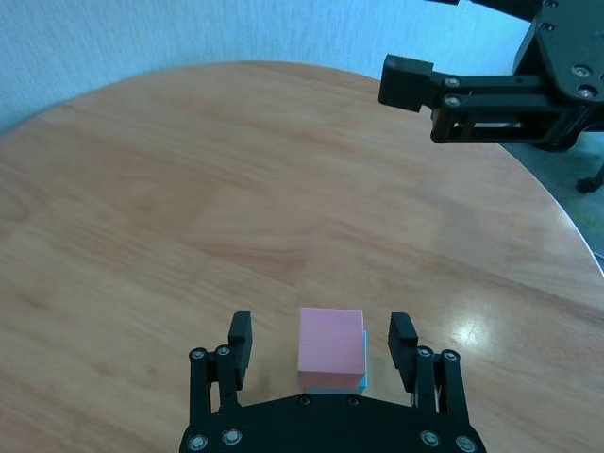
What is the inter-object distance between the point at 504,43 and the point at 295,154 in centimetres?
102.1

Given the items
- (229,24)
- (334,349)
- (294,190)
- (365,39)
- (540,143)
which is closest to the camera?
(540,143)

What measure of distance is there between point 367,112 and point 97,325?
336 mm

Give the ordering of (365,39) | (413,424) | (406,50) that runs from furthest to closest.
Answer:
(406,50)
(365,39)
(413,424)

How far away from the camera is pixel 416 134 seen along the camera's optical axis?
39.6 cm

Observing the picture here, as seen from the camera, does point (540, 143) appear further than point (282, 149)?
No

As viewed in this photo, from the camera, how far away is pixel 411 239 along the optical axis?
1.028 ft

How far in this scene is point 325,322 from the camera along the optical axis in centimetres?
16.6

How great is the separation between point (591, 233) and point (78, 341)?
161.8 centimetres

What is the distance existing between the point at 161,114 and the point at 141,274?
0.205 metres

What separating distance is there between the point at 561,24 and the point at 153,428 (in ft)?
0.940

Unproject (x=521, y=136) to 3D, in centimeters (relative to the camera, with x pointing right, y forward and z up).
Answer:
(8.3, 13.6, 3.5)

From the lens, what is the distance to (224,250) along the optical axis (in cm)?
30.4

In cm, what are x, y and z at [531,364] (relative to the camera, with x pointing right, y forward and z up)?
(16.1, 25.1, -9.2)

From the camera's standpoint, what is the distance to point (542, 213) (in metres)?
0.333

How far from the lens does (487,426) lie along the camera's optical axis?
228 millimetres

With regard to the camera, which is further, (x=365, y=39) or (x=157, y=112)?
(x=365, y=39)

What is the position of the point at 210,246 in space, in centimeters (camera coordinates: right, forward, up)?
(-7.2, 30.6, -1.4)

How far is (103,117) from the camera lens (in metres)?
0.406

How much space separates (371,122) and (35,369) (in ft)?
1.215

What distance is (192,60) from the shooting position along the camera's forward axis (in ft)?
1.614

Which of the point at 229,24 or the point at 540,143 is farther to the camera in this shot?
the point at 229,24

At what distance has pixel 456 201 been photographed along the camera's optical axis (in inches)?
13.39
